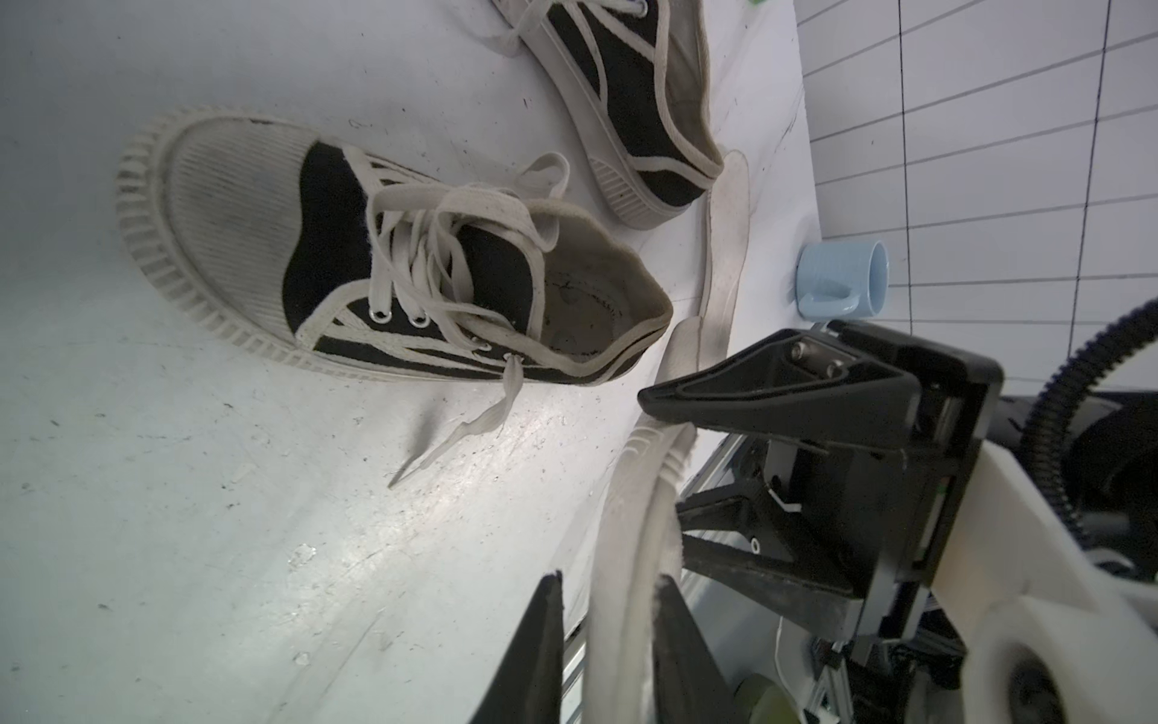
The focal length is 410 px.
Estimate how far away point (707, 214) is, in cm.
38.8
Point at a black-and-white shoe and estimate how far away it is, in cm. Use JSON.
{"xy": [376, 263], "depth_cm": 15.6}
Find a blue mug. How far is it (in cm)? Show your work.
Pixel: (843, 279)
Edges: (795, 281), (887, 281)
Apparent size = 887 - 795 = 92 px
Real size: about 11.5 cm
Distance = focal length * real size / apparent size = 410 * 11.5 / 92 = 51.2 cm
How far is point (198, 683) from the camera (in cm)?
17.4
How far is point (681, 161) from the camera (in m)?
0.252
